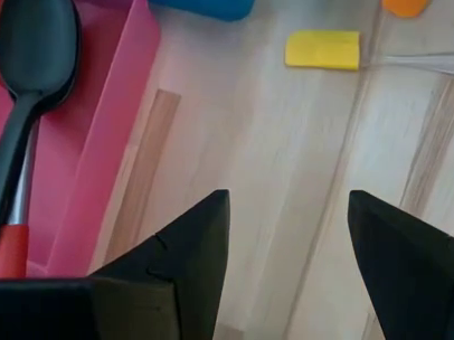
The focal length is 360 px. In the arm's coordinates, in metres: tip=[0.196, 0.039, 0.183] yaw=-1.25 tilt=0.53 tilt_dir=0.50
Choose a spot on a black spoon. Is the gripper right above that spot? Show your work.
Black spoon: pixel (38, 22)
Spot straight below the gripper: (295, 204)
Error right in the image ≈ -0.203 m
Error up in the image ≈ 0.145 m
Image right, in the arm's axes = (cos(yaw), sin(yaw)) = (cos(-1.25), sin(-1.25)) = (0.315, -0.949)
Image up, in the arm's axes = (-sin(yaw), cos(yaw)) = (0.949, 0.315)
Move = error right × image right + error up × image up = -0.203 × (0.315, -0.949) + 0.145 × (0.949, 0.315) = (0.074, 0.238) m
New position = tip + move = (0.196, 0.039) + (0.074, 0.238) = (0.270, 0.277) m
Length of the move = √(0.074² + 0.238²) = 0.249 m
Lined up (within 0.02 m)? 0.249 ≥ 0.02, so no
